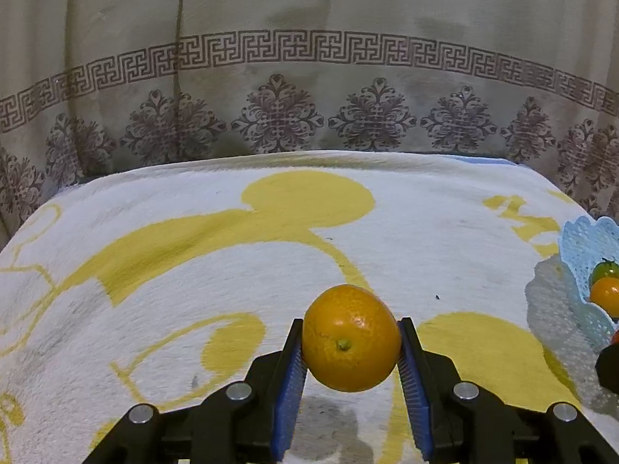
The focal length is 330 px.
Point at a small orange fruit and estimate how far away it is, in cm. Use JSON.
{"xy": [351, 336], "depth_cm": 9.3}
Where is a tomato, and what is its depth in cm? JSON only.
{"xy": [609, 292], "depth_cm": 22.3}
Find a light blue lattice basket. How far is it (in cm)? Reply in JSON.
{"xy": [588, 243], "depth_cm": 28.0}
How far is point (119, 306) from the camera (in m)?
0.219
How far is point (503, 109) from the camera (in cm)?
52.2
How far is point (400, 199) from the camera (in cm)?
38.5
